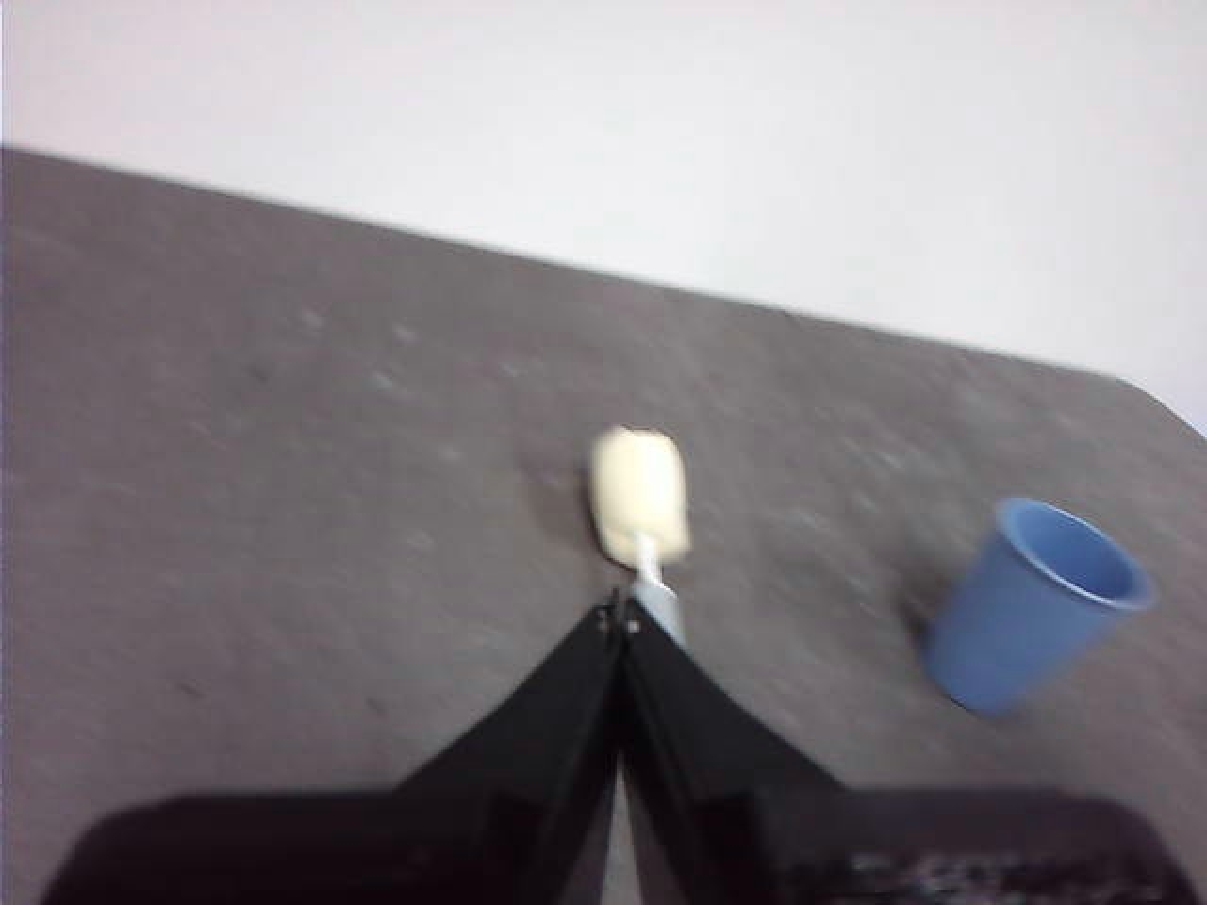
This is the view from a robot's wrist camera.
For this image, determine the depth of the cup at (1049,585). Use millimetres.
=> 439 millimetres.
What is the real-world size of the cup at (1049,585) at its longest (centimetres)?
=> 12.4 centimetres.
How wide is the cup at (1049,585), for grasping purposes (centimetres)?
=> 7.2 centimetres.
